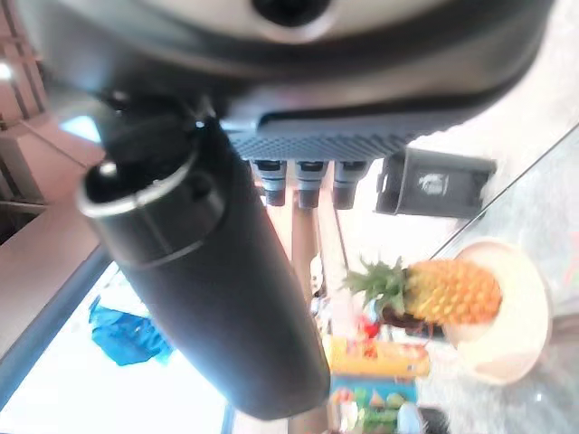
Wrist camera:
Who's closer to the camera, point (x=545, y=390) or point (x=308, y=372)? point (x=308, y=372)
Can you tell me which is farther away, point (x=238, y=157) or point (x=466, y=309)? point (x=466, y=309)
Measure point (x=316, y=397) to point (x=308, y=372), straight line. (in meters) Just the number. 0.016
does point (x=545, y=202) sit further than 0.7 m away from the lens
Write 1 for yes and 0 for no. 0
Point (x=316, y=397) further away than point (x=270, y=269)? Write 1 for yes and 0 for no. 1
Any idea how far point (x=270, y=269) is from point (x=545, y=390)? (in meters) Just the number. 0.418
